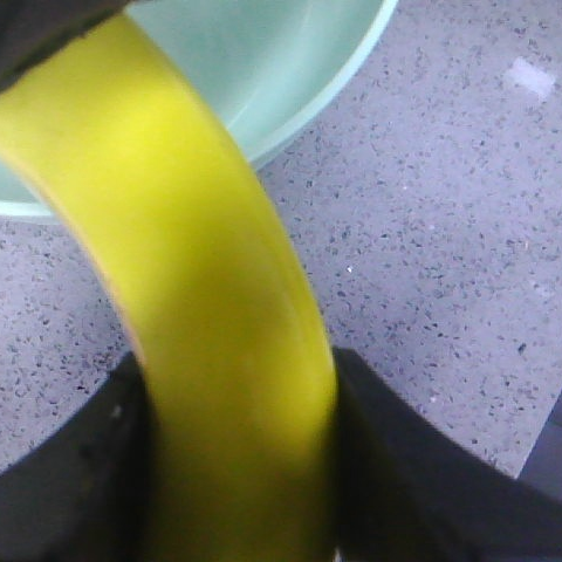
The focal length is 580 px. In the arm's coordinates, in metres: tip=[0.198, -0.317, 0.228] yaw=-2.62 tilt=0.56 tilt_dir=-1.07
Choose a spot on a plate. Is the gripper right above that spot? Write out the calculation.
Plate: at (267, 63)
Spot straight below the gripper: (236, 421)
Error right in the image ≈ 0.012 m
Error up in the image ≈ 0.129 m
Image right, in the arm's axes = (cos(yaw), sin(yaw)) = (cos(-2.62), sin(-2.62)) = (-0.867, -0.498)
Image up, in the arm's axes = (-sin(yaw), cos(yaw)) = (0.498, -0.867)
Move = error right × image right + error up × image up = 0.012 × (-0.867, -0.498) + 0.129 × (0.498, -0.867) = (0.054, -0.118) m
New position = tip + move = (0.198, -0.317) + (0.054, -0.118) = (0.252, -0.435) m
Distance to move = √(0.054² + (-0.118)²) = 0.130 m
Lined up (within 0.02 m)? 0.130 ≥ 0.02, so no
